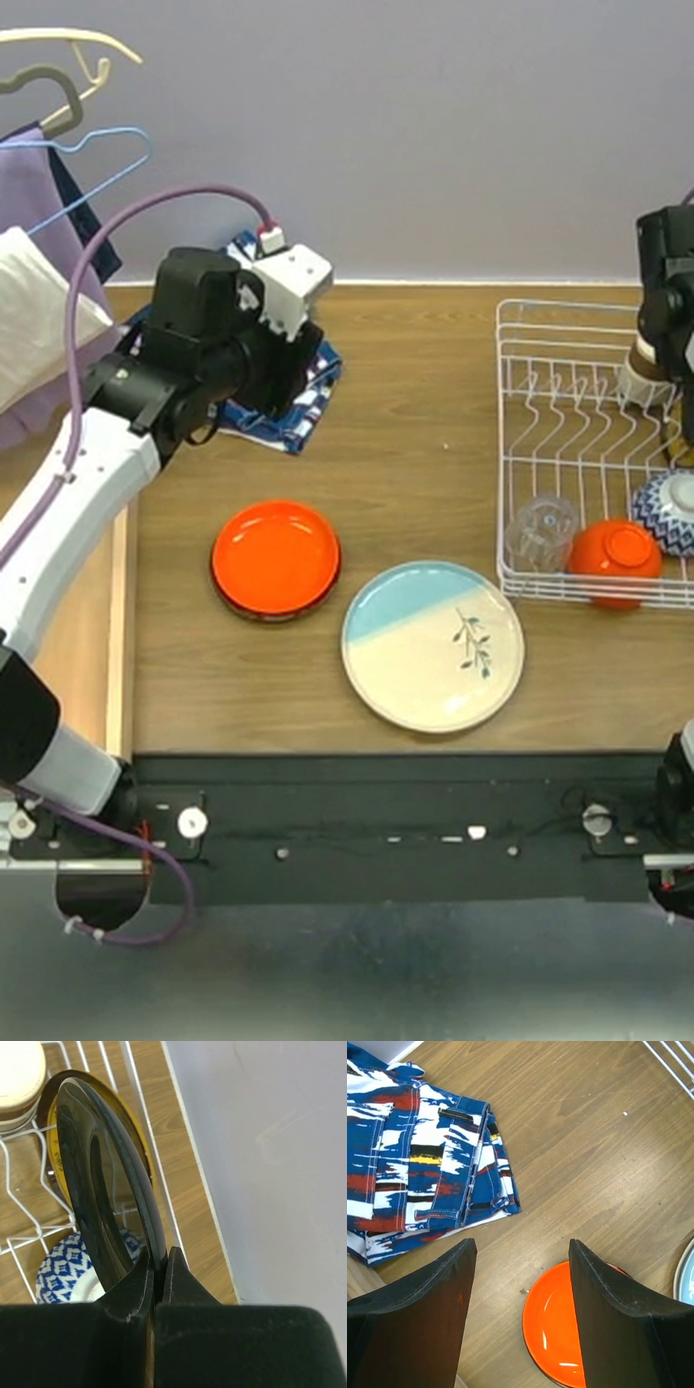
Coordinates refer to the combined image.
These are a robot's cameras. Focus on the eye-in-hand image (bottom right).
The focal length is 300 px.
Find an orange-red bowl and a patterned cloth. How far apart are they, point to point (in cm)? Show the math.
Orange-red bowl: pixel (555, 1327), depth ≈ 36.9 cm
Patterned cloth: pixel (395, 1159), depth ≈ 38.5 cm
Gap across the image ≈ 29.5 cm
Depth gap = 38.5 − 36.9 = 1.6 cm
Straight-line distance = √(gap across the image² + depth gap²) = √(29.5² + 1.6²) = 29.5 cm
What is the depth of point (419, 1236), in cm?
41.1
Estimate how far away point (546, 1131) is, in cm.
42.2
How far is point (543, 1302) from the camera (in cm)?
37.5
